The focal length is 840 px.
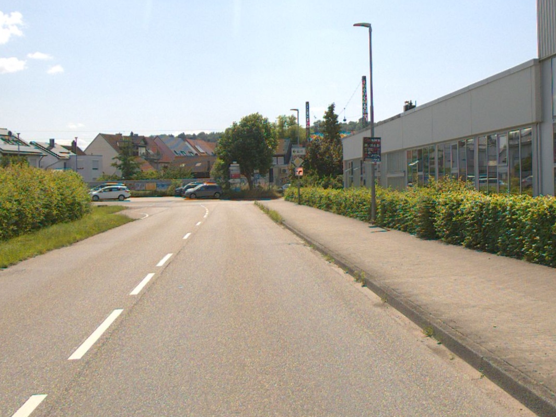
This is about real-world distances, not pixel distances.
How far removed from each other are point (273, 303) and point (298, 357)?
347 cm

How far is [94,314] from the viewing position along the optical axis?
33.6 ft

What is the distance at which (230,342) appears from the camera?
27.4ft

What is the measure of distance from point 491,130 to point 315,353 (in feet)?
61.6

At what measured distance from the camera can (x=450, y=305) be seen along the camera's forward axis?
385 inches

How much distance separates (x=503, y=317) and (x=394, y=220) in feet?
58.1

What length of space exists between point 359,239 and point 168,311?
11.8 meters

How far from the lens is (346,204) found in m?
36.9

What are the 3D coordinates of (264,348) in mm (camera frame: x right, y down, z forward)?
(-129, 1266, 8035)

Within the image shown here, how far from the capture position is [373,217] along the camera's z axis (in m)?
28.8

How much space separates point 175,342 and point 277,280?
5.39 m

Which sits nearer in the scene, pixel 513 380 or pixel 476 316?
pixel 513 380

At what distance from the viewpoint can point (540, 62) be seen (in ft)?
69.5

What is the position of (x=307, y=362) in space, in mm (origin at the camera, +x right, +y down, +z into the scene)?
(259, 1289, 7429)

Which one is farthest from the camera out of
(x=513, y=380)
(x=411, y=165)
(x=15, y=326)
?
(x=411, y=165)

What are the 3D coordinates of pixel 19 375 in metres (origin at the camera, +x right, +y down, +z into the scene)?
(-2.14, 1.32, 7.05)

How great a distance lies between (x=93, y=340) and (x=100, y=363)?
48.0 inches

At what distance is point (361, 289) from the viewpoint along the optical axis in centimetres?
1252

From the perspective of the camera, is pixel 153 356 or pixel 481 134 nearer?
pixel 153 356

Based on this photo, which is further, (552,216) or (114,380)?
(552,216)

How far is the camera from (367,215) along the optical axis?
31451mm

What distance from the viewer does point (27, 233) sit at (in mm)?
26453

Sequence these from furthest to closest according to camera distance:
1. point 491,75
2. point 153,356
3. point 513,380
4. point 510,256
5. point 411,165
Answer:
1. point 411,165
2. point 491,75
3. point 510,256
4. point 153,356
5. point 513,380
